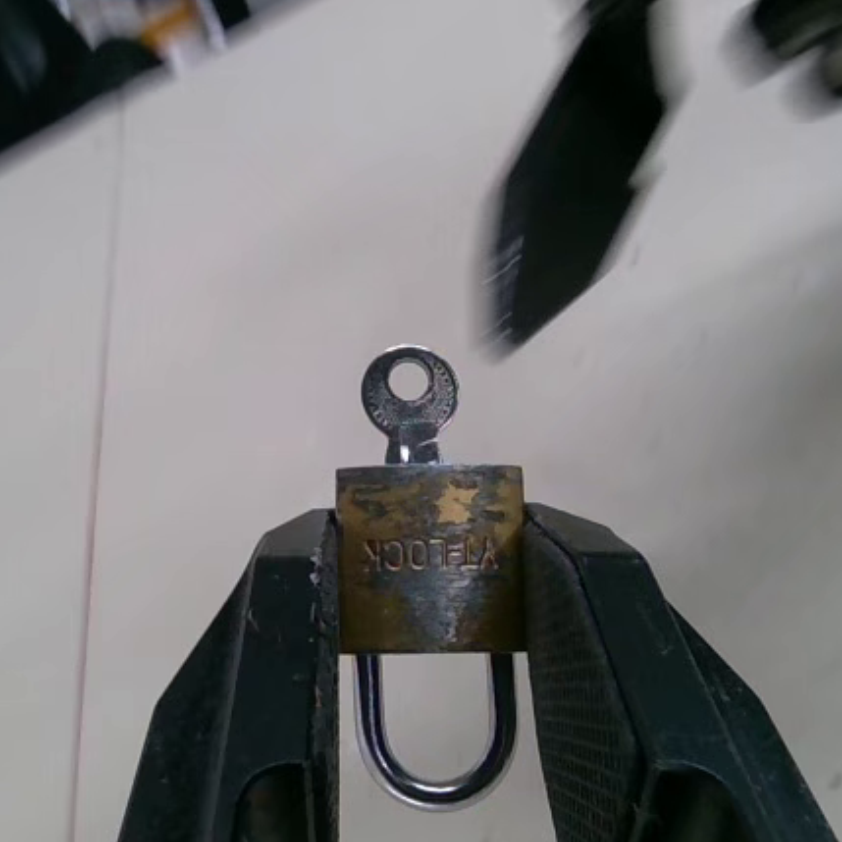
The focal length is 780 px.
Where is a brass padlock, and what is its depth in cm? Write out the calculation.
Location: (428, 562)
Edges: (429, 352), (429, 807)
Size in the image = 807 − 352 = 455 px
Physical size ≈ 5.9 cm
Distance from the camera = focal length × physical size / size in the image = 780 × 5.9 / 455 = 10.1 cm
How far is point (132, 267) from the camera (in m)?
0.426
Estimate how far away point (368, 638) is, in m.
0.094
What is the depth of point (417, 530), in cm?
9.6
